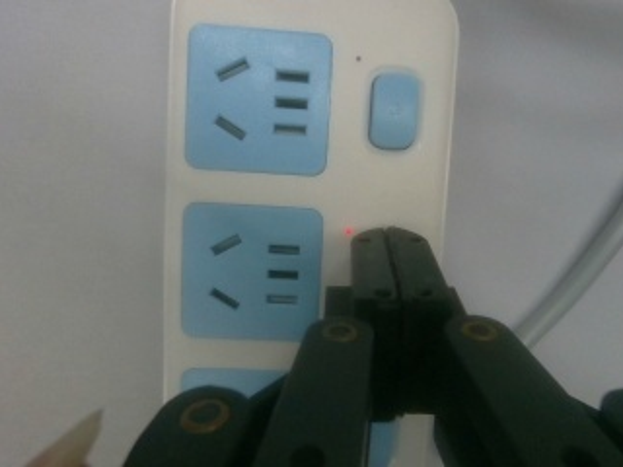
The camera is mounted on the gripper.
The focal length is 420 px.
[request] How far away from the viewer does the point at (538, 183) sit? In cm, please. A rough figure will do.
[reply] Roughly 13 centimetres
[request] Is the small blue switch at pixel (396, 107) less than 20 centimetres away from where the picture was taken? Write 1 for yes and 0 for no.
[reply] 1
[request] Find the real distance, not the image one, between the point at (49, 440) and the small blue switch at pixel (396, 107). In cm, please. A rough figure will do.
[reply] Roughly 15 centimetres
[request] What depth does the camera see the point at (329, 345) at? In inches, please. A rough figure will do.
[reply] Roughly 3 inches
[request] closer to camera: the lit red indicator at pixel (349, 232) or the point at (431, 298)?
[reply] The point at (431, 298)
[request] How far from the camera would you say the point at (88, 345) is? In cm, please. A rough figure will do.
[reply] Roughly 14 centimetres
